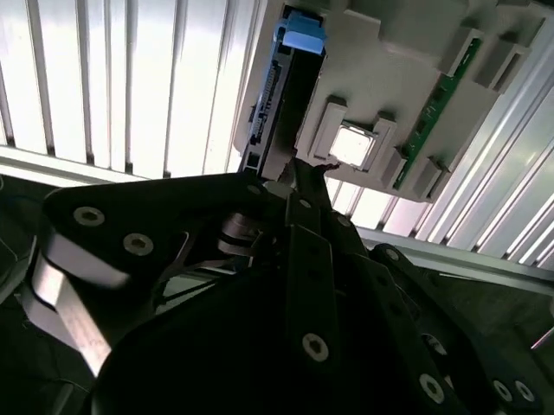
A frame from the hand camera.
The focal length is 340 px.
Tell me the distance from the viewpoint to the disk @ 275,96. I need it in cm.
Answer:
16
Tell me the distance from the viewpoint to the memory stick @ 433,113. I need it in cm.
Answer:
28
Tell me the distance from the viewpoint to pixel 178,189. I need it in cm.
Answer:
10
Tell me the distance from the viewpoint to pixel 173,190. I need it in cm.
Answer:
10
